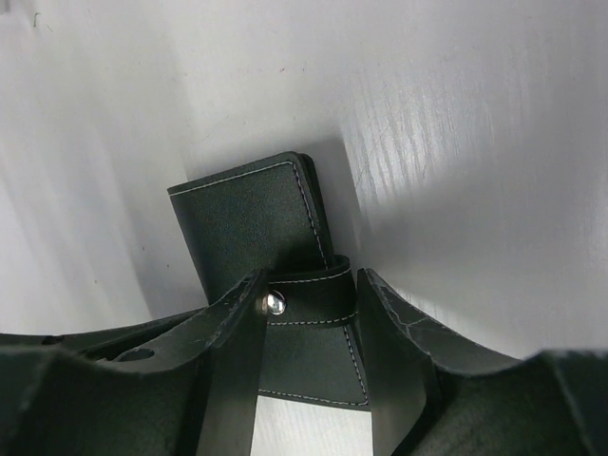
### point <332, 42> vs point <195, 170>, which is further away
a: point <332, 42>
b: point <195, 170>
b

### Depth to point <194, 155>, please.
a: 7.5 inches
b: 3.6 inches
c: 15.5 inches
a

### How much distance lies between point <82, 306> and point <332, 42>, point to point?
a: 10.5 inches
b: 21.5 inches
a

